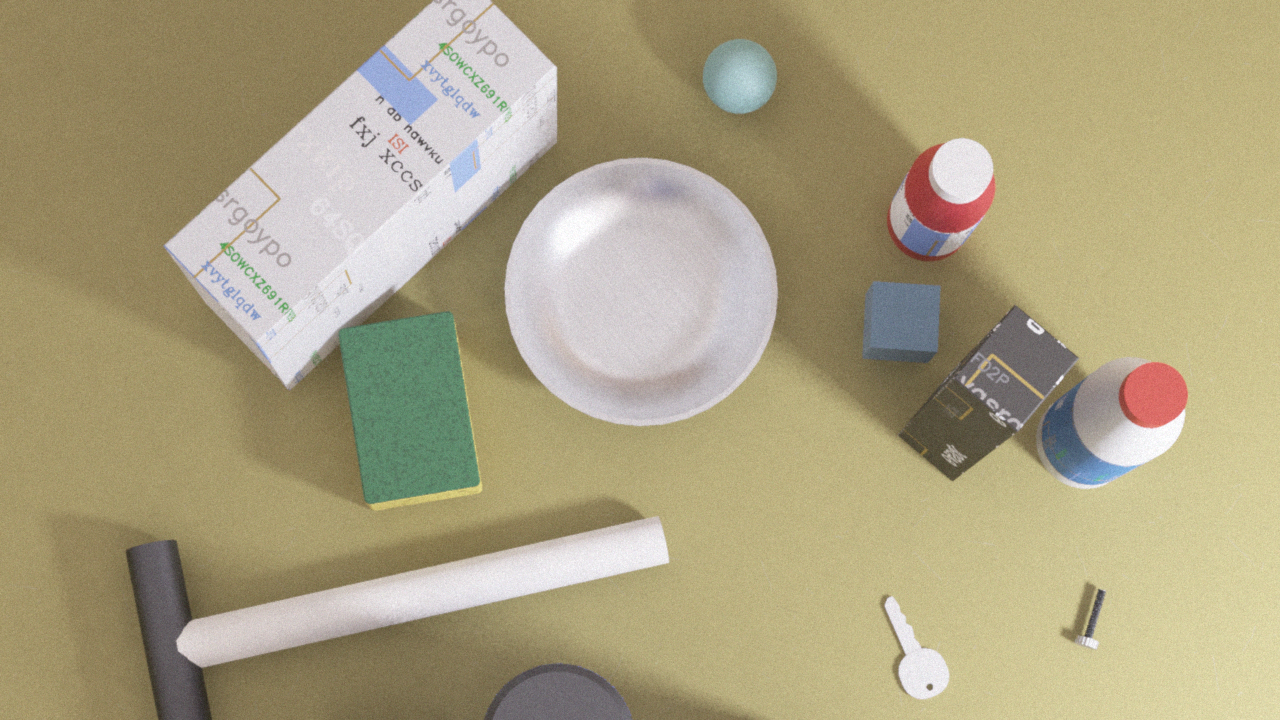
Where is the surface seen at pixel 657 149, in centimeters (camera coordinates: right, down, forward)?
(0.9, -11.4, 135.6)

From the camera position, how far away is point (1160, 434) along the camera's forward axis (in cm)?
120.0

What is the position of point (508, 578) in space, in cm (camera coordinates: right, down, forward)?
(-6.8, 11.3, 128.9)

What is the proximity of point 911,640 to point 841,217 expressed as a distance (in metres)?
0.230

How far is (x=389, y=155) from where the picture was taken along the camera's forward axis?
1201mm

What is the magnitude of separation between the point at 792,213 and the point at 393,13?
9.58 inches

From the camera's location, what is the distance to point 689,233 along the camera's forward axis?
52.81 inches

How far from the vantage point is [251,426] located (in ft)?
4.343

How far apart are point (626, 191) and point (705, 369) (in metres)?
0.104

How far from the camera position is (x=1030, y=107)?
4.482ft

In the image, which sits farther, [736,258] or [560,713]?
[736,258]

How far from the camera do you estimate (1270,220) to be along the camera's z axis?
1.360 metres

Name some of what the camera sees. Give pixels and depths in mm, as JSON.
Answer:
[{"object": "key", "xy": [916, 659], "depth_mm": 1311}, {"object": "block", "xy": [901, 322], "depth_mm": 1308}]

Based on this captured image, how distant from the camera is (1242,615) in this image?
4.341ft

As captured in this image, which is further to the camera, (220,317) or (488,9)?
(220,317)

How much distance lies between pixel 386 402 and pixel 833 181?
272 millimetres

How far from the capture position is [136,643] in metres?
1.303

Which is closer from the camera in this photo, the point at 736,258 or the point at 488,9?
the point at 488,9
